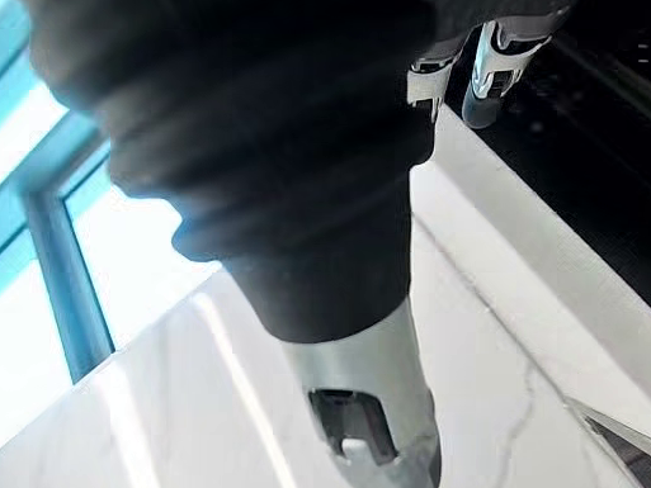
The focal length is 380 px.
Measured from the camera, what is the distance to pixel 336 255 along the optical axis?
0.066 meters

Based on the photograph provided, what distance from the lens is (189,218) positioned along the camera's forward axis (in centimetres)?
6.4

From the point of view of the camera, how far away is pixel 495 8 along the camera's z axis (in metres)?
0.082

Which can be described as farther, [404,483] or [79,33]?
[404,483]

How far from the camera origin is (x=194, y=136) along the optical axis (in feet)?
0.182

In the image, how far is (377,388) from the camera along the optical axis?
0.075 meters

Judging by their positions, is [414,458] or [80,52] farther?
[414,458]

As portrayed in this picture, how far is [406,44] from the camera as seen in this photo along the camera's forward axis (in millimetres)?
59

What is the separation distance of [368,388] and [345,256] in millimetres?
28

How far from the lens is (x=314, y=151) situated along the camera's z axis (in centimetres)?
5.7

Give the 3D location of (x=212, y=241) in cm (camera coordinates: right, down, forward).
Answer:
(-1.9, 0.0, 6.5)

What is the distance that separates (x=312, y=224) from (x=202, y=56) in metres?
0.028

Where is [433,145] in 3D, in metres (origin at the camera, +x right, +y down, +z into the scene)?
(0.020, -0.018, 0.072)

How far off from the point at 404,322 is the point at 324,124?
4.3 centimetres

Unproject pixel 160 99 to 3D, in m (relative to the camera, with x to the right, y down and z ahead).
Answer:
(-0.023, -0.020, 0.053)

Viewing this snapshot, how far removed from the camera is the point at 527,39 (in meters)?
0.135

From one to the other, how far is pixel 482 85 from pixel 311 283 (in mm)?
149

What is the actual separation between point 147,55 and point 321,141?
0.083 feet

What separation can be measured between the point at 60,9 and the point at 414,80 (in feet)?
0.392

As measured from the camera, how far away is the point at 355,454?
0.257 ft

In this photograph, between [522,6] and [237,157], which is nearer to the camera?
[237,157]
